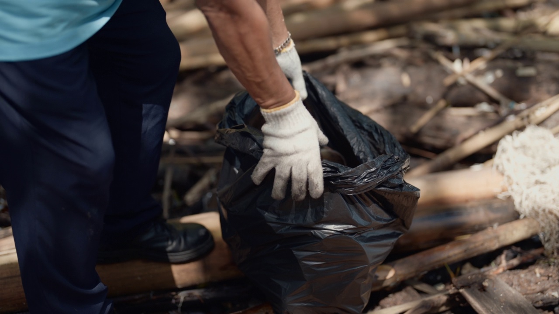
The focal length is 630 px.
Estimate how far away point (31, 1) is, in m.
1.022
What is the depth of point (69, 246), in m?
1.175
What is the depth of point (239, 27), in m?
1.055
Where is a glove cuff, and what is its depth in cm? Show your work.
Position in the image: (288, 113)
Edge pixels: (263, 116), (308, 111)
Apparent span = √((308 − 263)² + (116 − 111)²) = 45 px
Actual span ≈ 8.4 cm
Depth = focal length × actual span / apparent span = 630 × 8.4 / 45 = 117.6 cm
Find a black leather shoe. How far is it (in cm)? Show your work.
Position in the image: (162, 244)
Edge pixels: (98, 254), (212, 237)
Apparent span = √((212 − 98)² + (254 − 237)²) = 115 px
Actual span ≈ 26.8 cm
Depth = focal length × actual span / apparent span = 630 × 26.8 / 115 = 146.8 cm
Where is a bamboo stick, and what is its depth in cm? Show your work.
Position in the image: (455, 252)
Edge pixels: (373, 283), (538, 224)
Apparent span = √((538 − 373)² + (283 − 224)²) = 175 px
Actual span ≈ 41.6 cm
Depth = focal length × actual span / apparent span = 630 × 41.6 / 175 = 149.8 cm
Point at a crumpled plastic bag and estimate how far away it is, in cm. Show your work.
Position in the image: (321, 226)
Edge pixels: (306, 75), (323, 312)
Apparent span = √((323 − 306)² + (312 − 75)²) = 238 px
Actual span ≈ 49.0 cm
Depth = focal length × actual span / apparent span = 630 × 49.0 / 238 = 129.7 cm
